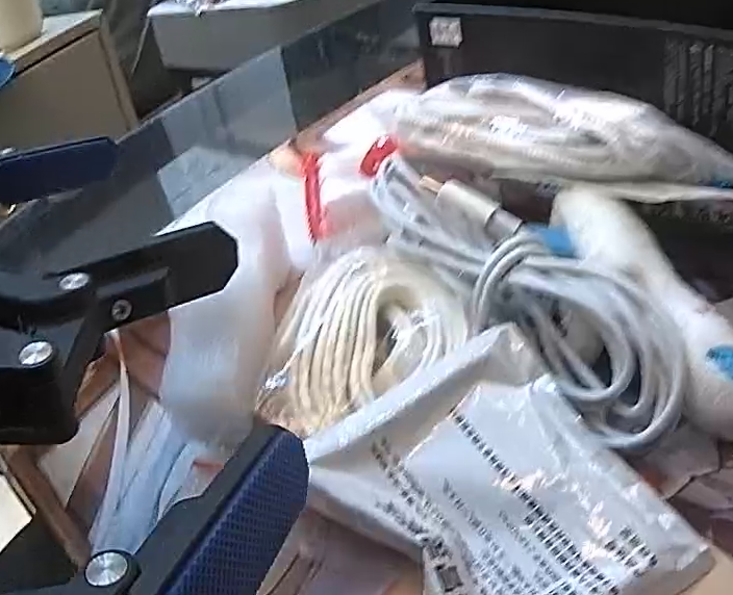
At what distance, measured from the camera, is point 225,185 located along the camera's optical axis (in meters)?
0.318

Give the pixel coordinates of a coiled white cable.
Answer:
(574, 307)

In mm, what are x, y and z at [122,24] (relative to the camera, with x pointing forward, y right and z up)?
(1658, -768, 749)

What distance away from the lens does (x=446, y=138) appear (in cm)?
19.7

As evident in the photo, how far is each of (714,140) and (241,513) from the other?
0.187 metres

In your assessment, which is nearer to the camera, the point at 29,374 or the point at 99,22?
the point at 29,374

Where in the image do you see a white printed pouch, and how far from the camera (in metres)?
(542,534), 0.130 metres

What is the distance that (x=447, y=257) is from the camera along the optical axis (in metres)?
0.180

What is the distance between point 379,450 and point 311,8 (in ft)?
3.516

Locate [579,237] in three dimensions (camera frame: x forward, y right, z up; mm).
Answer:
(166, 58, 16)

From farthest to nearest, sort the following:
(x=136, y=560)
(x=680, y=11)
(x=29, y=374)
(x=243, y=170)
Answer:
(x=243, y=170) → (x=680, y=11) → (x=29, y=374) → (x=136, y=560)

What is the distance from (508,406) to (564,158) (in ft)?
0.237

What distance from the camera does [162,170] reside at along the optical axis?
0.373m

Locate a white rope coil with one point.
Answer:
(363, 338)

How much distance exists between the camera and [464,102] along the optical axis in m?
0.192

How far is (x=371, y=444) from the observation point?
148mm

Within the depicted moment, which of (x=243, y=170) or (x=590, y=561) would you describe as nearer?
(x=590, y=561)

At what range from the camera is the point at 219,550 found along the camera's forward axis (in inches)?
3.36

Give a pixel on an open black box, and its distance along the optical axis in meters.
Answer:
(642,70), 0.191 meters

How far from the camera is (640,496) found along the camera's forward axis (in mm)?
128

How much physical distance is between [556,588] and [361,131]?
0.258 m
